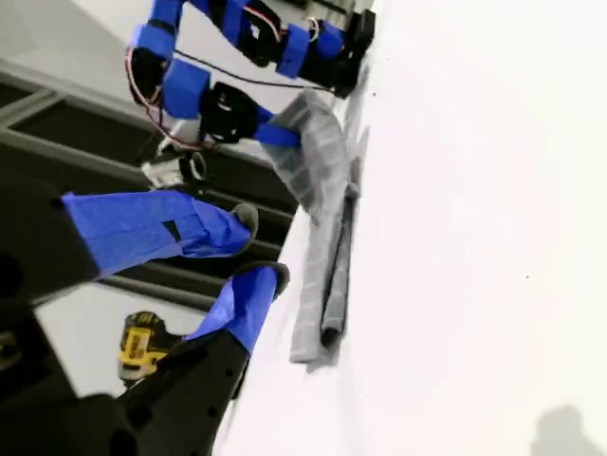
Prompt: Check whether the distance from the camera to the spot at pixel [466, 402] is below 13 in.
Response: Yes.

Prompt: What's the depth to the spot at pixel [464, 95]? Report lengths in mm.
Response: 296 mm.

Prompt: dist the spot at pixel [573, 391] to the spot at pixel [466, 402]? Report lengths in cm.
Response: 5.6 cm.

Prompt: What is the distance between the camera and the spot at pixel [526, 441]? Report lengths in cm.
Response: 15.5 cm.

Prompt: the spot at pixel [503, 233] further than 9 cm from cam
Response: Yes.

